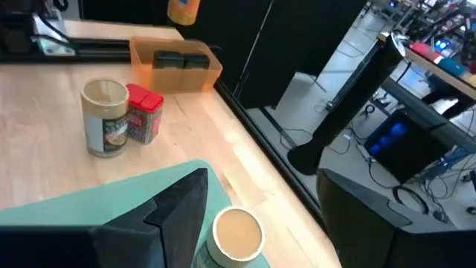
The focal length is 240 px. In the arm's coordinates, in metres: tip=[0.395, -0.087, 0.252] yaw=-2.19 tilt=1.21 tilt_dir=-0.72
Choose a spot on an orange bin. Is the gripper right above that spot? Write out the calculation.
Orange bin: pixel (176, 62)
Where the gripper would land: below the picture
Gap right in the picture: about -0.100 m
Gap up in the picture: about 0.397 m
Picture right, in the arm's axes = (cos(yaw), sin(yaw)) = (cos(-2.19), sin(-2.19)) = (-0.580, -0.814)
Picture up, in the arm's axes = (-sin(yaw), cos(yaw)) = (0.814, -0.580)
Move = gap right * picture right + gap up * picture up = -0.100 * (-0.580, -0.814) + 0.397 * (0.814, -0.580) = (0.381, -0.149) m
Target = tip + move = (0.395, -0.087) + (0.381, -0.149) = (0.776, -0.236) m
Distance to move = sqrt(0.381^2 + (-0.149)^2) = 0.409 m
Lined up (within 0.02 m)? 0.409 >= 0.02, so no
